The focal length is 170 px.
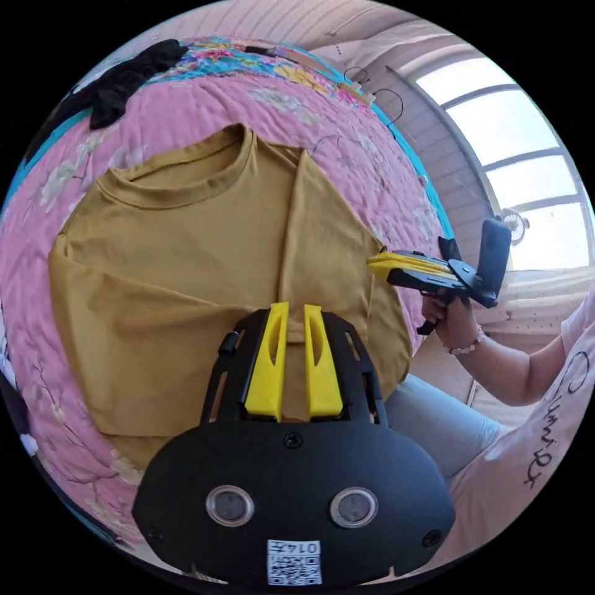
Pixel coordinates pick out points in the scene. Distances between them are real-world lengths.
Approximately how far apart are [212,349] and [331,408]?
17.0 cm

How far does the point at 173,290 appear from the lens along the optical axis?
6.70 inches

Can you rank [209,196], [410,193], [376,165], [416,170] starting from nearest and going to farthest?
1. [209,196]
2. [376,165]
3. [410,193]
4. [416,170]

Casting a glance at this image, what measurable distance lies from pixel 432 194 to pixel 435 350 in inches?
59.28

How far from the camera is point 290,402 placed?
0.227 m

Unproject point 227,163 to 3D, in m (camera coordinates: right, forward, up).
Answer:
(-0.113, 0.203, 0.216)

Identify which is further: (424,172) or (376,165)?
(424,172)

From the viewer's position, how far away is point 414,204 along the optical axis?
20.92 inches

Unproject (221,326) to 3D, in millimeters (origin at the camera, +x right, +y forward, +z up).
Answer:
(-94, 193, -27)

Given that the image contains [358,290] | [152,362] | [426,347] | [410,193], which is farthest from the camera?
[426,347]

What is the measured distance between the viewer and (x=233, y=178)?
8.13 inches

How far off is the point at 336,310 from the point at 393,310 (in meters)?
0.167

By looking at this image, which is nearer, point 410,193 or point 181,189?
point 181,189

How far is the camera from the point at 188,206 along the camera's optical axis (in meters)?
0.182

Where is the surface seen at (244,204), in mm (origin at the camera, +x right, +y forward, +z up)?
(-82, 223, 145)

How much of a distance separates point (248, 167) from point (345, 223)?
0.197 m

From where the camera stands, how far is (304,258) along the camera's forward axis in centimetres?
25.5

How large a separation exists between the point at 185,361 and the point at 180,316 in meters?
0.052

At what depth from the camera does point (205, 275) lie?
0.192 m

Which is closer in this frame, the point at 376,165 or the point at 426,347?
the point at 376,165

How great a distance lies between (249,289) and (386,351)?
0.988 feet

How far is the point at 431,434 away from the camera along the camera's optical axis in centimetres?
36.9

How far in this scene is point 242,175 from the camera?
21.9cm
